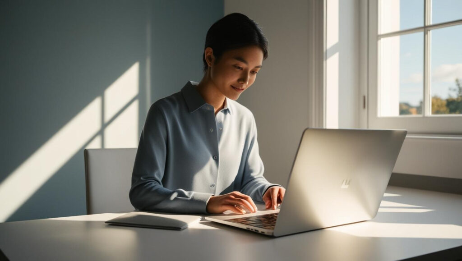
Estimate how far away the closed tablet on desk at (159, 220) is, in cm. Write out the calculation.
Edge pixels: (105, 223), (201, 217)
True span: about 22.9 cm
Span in the image = sqrt((201 - 105)^2 + (223 - 217)^2) = 96 px
Focal length: about 430 px
Distance from the camera = focal length * true span / span in the image = 430 * 22.9 / 96 = 102.6 cm
